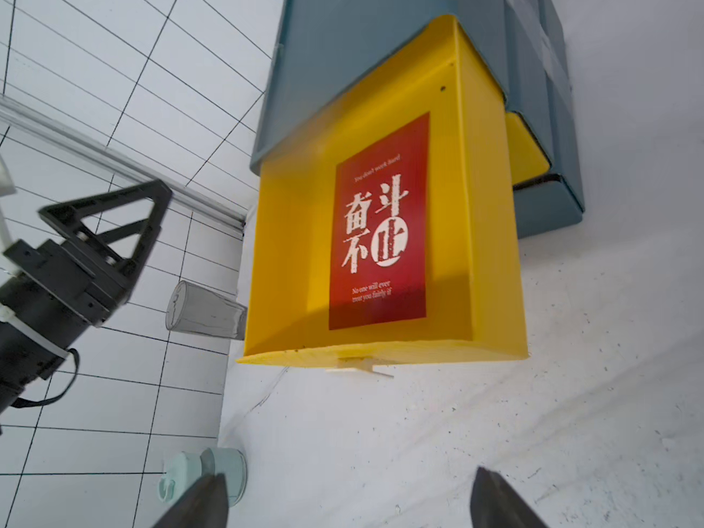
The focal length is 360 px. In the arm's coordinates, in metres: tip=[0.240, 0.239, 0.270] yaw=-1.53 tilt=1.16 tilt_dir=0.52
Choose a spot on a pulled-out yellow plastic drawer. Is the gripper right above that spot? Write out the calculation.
Pulled-out yellow plastic drawer: at (300, 267)
Spot straight below the gripper: (611, 496)
Error right in the picture ~ -0.151 m
Error up in the picture ~ 0.164 m
Picture right, in the arm's axes = (cos(yaw), sin(yaw)) = (cos(-1.53), sin(-1.53)) = (0.041, -0.999)
Picture up, in the arm's axes = (-sin(yaw), cos(yaw)) = (0.999, 0.041)
Move = error right * picture right + error up * picture up = -0.151 * (0.041, -0.999) + 0.164 * (0.999, 0.041) = (0.158, 0.158) m
Goal = tip + move = (0.240, 0.239) + (0.158, 0.158) = (0.398, 0.397) m
Length of the move = sqrt(0.158**2 + 0.158**2) = 0.223 m
Lined up (within 0.02 m)? 0.223 >= 0.02, so no
